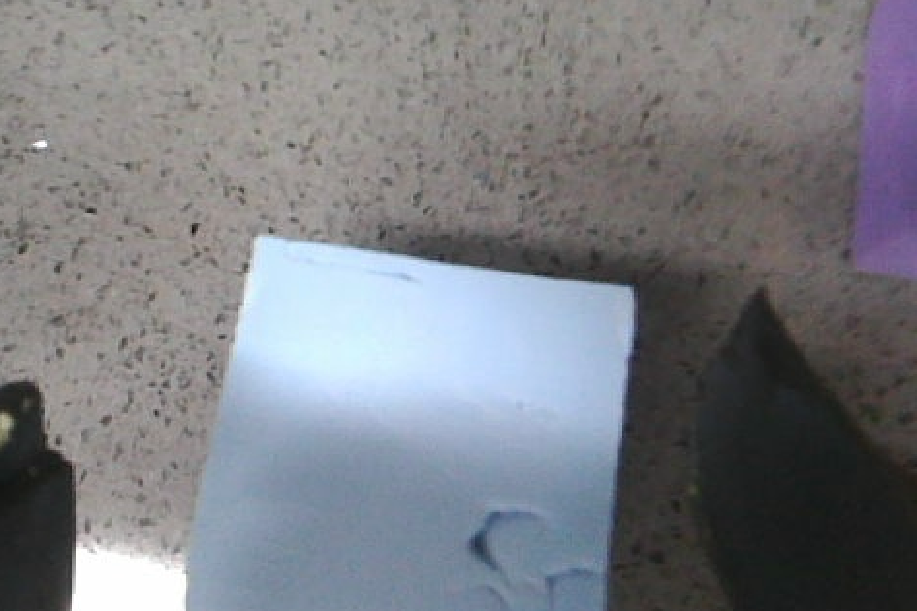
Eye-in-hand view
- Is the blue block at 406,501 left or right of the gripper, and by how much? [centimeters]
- right 0.4 centimeters
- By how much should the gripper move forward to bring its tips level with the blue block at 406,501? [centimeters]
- about 1.7 centimeters
